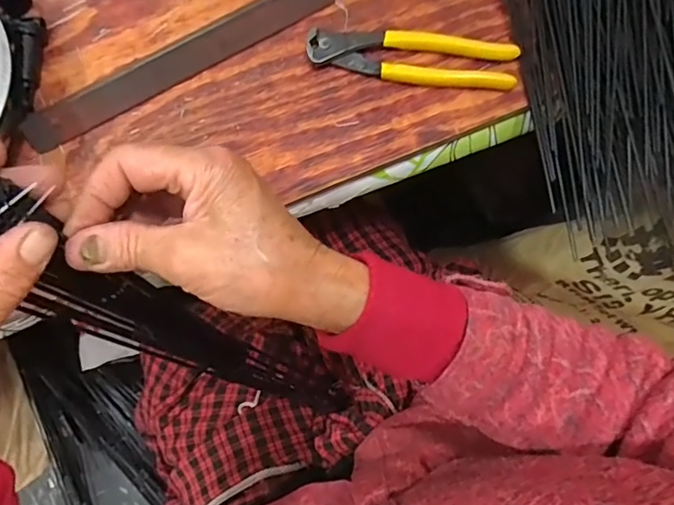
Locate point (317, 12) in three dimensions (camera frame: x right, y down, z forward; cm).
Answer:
(-1.6, -19.9, 44.5)

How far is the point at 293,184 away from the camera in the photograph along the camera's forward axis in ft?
1.369

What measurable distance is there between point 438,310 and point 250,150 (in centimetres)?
22.9

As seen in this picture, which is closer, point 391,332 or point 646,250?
point 391,332

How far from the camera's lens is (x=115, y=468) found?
110.1 centimetres

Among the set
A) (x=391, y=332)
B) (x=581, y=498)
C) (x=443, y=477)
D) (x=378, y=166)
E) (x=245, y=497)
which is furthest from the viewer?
(x=245, y=497)

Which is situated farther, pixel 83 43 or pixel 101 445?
pixel 101 445

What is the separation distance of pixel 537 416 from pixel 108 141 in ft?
1.208

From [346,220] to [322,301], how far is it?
40.0 cm

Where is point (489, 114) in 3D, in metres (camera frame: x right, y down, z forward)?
(0.123, -0.111, 0.432)

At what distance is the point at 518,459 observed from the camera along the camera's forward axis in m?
0.298

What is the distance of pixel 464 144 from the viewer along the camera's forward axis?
1.472ft

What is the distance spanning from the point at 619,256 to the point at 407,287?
16.62 inches

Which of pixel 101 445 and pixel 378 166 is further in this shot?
pixel 101 445

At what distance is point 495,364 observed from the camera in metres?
0.276

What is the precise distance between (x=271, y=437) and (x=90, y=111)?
1.142 feet

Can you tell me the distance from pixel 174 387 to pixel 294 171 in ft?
1.000

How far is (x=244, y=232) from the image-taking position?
9.53 inches

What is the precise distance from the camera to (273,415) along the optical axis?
1.842 feet

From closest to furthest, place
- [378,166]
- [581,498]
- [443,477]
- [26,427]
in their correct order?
[581,498]
[443,477]
[378,166]
[26,427]

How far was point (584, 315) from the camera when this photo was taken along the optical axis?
845 mm

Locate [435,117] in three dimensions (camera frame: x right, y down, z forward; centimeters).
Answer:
(7.8, -10.8, 42.8)

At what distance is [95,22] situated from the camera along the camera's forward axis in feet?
1.476
